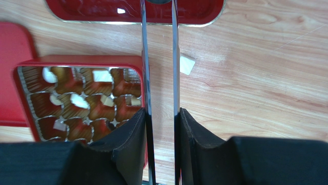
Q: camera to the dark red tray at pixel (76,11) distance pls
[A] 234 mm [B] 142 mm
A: A
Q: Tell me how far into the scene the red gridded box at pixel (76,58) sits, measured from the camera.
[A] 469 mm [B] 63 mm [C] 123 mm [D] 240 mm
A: D
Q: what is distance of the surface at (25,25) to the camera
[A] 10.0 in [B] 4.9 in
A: A
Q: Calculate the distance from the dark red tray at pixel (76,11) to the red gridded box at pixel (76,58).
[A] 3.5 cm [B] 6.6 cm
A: B
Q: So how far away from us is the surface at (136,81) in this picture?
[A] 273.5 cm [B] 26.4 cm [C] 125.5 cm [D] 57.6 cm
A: B
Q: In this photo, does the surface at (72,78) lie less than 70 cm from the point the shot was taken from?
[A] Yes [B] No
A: A
